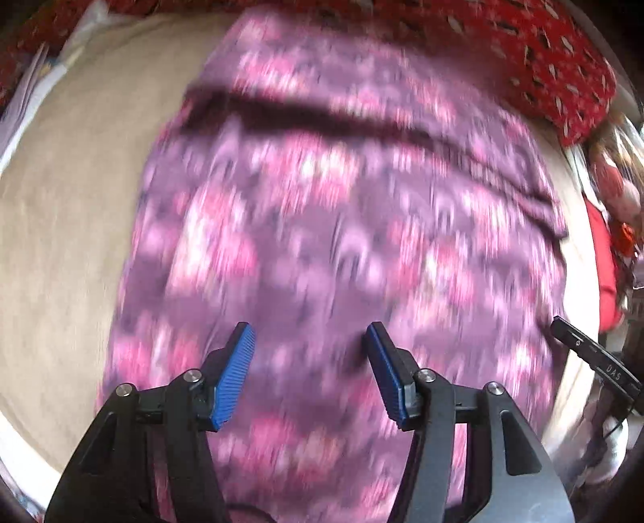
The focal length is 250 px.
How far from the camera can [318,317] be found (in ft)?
0.398

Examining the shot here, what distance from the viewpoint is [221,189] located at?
12.7 cm

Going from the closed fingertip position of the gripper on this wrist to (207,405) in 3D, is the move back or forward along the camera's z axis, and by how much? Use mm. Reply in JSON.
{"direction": "back", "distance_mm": 67}

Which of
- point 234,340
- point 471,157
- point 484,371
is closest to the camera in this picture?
point 234,340

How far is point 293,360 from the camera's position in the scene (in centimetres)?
11.4

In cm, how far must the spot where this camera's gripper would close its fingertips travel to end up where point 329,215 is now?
6.1

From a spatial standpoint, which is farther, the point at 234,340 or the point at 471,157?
the point at 471,157

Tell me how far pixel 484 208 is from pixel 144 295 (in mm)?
232

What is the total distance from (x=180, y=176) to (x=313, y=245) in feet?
0.290

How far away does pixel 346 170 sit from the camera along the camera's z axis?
0.141 metres

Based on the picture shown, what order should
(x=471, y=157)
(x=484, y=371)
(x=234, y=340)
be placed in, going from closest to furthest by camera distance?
(x=234, y=340) → (x=484, y=371) → (x=471, y=157)

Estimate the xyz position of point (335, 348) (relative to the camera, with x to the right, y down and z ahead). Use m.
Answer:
(0.011, 0.043, 0.119)

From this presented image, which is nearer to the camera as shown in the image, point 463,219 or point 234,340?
point 234,340

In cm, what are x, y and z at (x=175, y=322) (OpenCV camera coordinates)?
(-7.0, 3.0, 10.9)

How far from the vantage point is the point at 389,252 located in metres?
0.133

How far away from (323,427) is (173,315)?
0.318 ft

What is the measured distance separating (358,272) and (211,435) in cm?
11.9

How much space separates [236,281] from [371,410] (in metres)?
0.099

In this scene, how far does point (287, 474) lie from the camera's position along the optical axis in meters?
0.099

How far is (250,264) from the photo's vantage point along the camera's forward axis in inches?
4.80

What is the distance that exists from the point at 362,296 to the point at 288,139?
10.3cm

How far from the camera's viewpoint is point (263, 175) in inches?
5.23

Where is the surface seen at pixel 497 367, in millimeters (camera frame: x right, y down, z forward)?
(128, 74, 126)

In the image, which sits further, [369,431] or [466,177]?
[466,177]

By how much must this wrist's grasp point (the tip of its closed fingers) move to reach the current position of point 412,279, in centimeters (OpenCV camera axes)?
(5.6, -2.5, 0.1)

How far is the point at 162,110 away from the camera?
5.20 inches

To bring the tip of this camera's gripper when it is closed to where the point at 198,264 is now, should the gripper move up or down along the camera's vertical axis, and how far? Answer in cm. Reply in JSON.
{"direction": "up", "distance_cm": 3.3}
